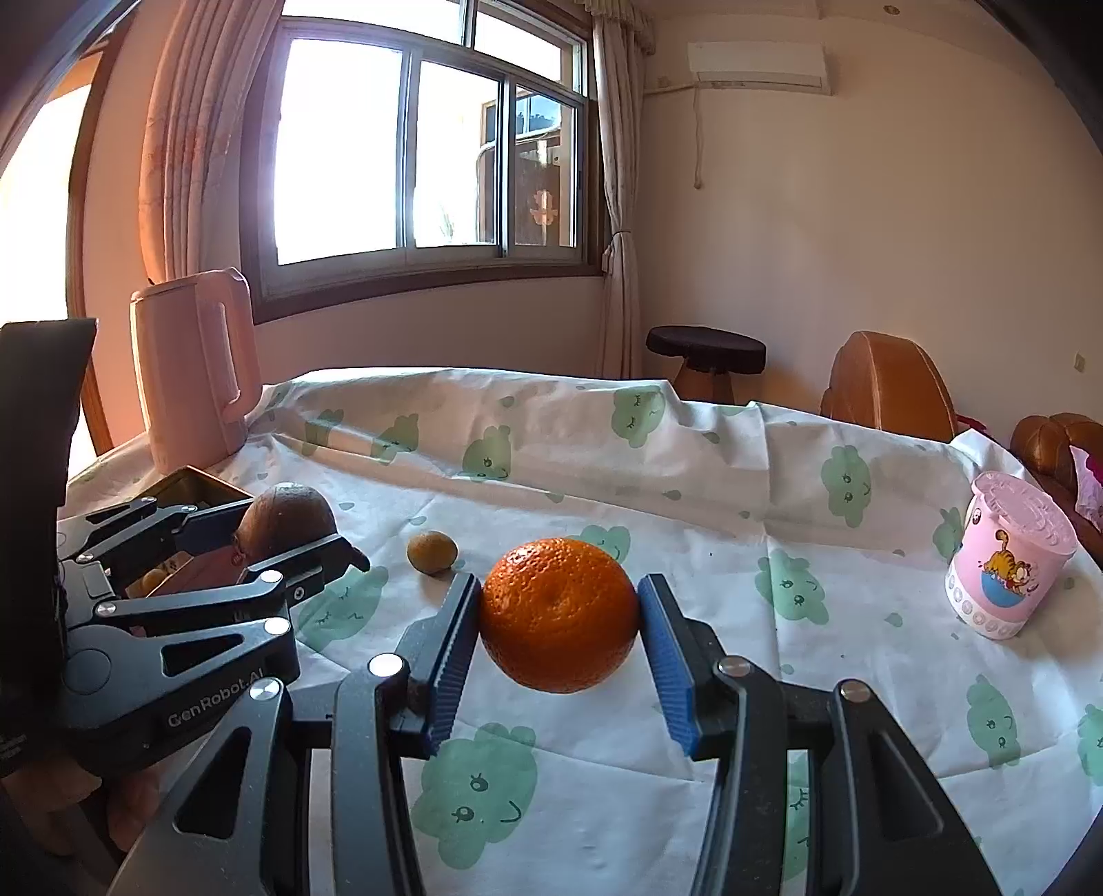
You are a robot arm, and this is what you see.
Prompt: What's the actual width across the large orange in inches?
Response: 1.7in

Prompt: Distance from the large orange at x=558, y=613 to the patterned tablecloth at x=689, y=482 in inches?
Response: 8.4in

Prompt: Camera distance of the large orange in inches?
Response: 4.1in

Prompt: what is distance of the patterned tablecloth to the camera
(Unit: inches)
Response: 11.5in

